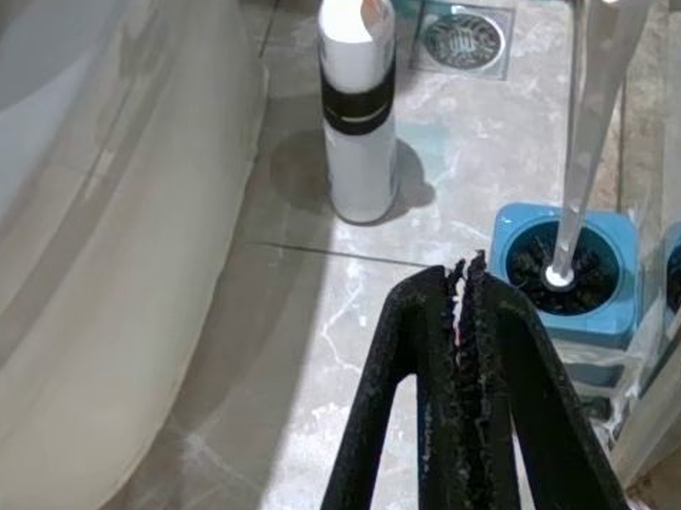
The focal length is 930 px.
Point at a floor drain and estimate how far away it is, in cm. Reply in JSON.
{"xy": [463, 39], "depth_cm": 90.9}
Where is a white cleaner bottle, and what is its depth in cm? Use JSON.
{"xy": [355, 17], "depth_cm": 61.9}
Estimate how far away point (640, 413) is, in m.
0.573
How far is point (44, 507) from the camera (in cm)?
65.8
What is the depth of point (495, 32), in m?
0.913
